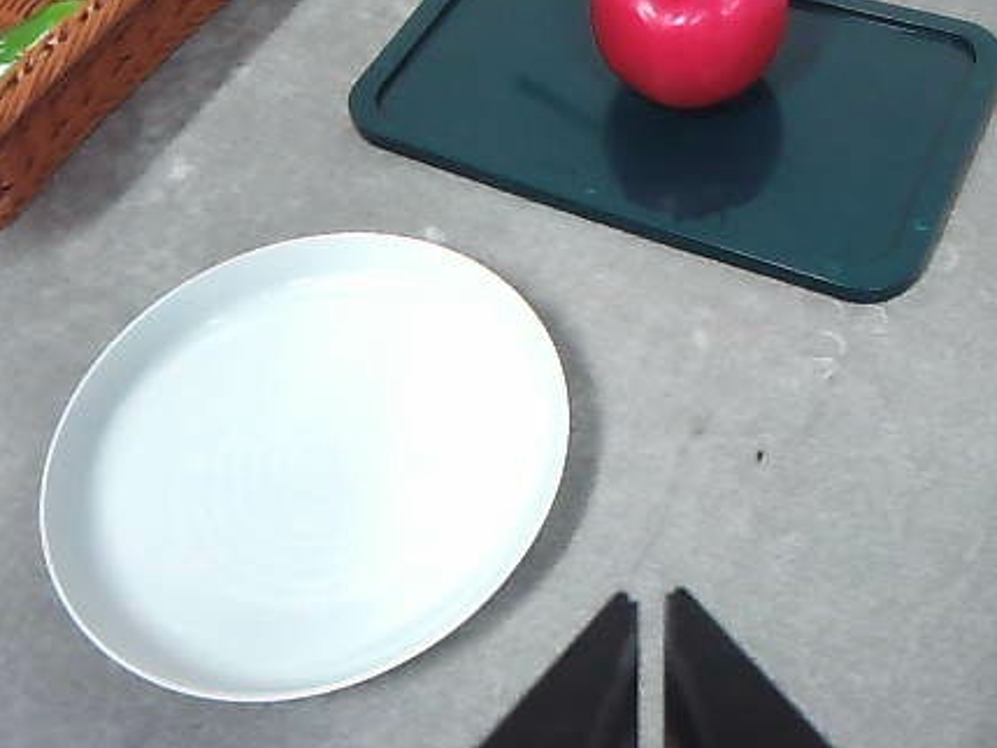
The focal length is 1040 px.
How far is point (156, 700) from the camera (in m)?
0.342
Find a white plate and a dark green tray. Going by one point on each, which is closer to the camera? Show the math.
White plate: pixel (305, 465), depth ≈ 38.0 cm
Dark green tray: pixel (816, 182), depth ≈ 43.8 cm
Depths: 38.0 < 43.8
Closer: white plate
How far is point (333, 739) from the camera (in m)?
0.332
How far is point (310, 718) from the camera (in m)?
0.336
